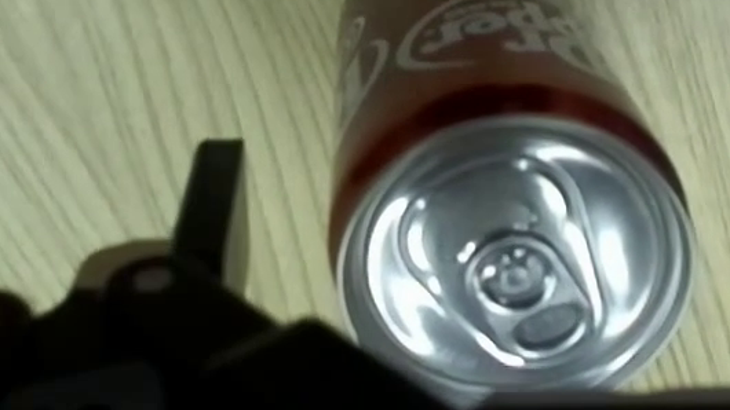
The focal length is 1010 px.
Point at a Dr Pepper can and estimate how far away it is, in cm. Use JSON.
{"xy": [513, 229], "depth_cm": 14.9}
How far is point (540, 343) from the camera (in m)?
0.157
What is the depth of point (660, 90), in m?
0.253
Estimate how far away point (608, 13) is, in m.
0.246
